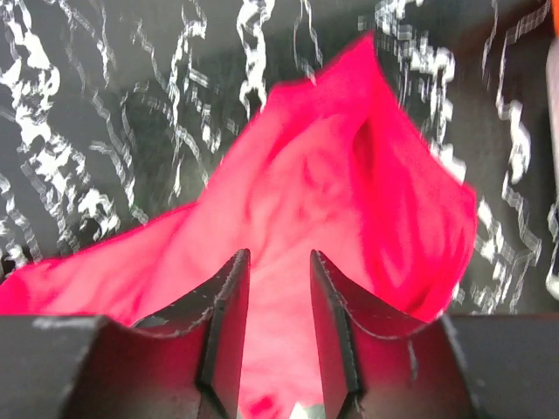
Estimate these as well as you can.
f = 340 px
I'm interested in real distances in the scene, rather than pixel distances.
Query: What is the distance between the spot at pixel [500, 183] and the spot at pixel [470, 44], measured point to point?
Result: 10.5 centimeters
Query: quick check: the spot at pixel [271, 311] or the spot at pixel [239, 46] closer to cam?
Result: the spot at pixel [239, 46]
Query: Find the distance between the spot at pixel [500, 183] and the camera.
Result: 26.1 centimeters
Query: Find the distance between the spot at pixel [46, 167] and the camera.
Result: 32.2 centimeters
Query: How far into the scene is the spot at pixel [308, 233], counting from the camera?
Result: 28.5 centimeters
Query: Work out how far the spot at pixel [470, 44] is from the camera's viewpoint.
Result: 24.0 centimeters
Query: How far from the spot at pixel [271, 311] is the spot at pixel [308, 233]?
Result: 8.3 centimeters
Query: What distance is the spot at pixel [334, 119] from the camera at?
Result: 25.5 centimeters
